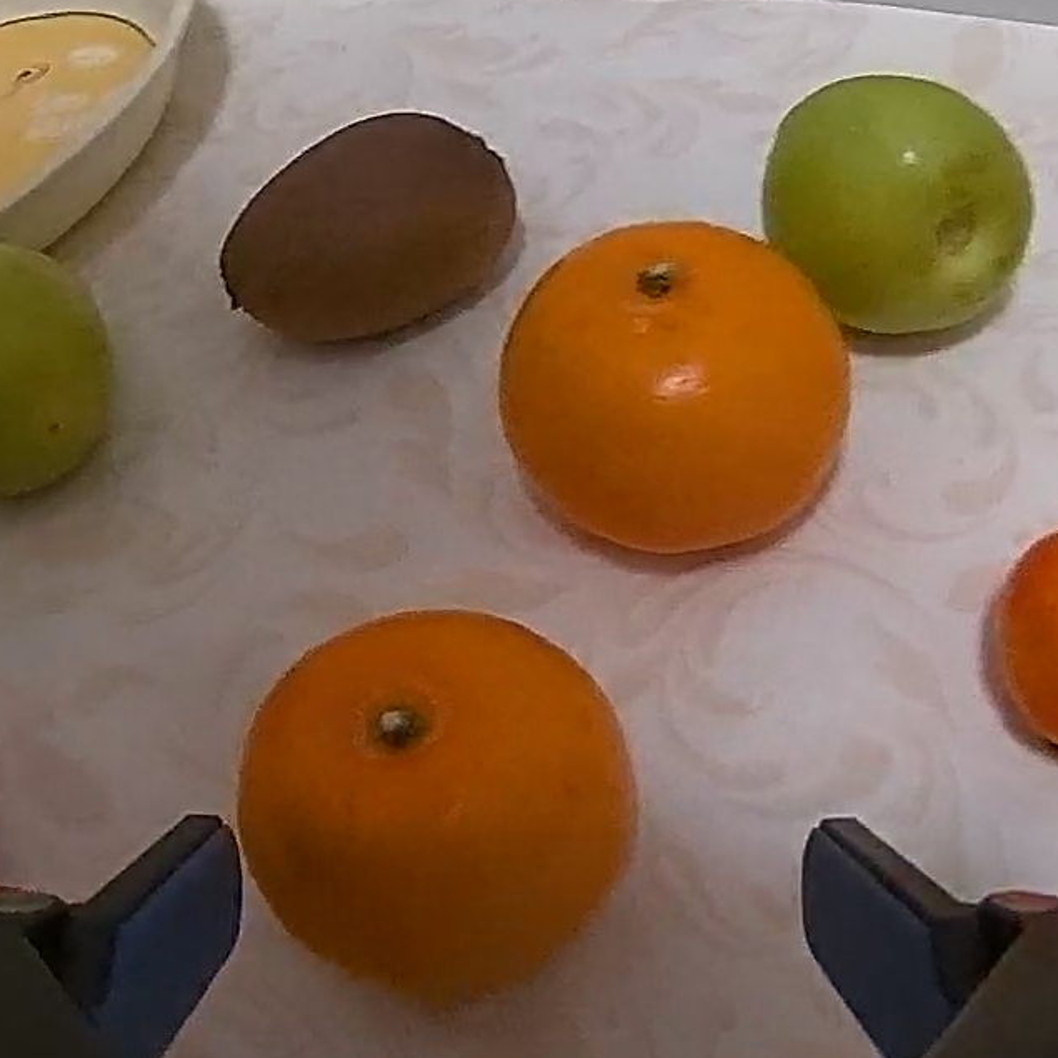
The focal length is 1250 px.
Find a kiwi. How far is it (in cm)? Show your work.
Position in the image: (372, 232)
Endpoints: (232, 298), (502, 163)
Size in the image = sqrt((502 - 232)**2 + (298 - 163)**2) = 302 px
Real size ~ 6.5 cm
Depth = focal length * real size / size in the image = 1250 * 6.5 / 302 = 26.9 cm
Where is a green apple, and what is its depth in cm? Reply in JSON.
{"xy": [898, 194], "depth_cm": 21.2}
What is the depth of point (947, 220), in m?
0.213
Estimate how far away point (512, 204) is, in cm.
26.4
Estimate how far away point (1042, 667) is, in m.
0.177
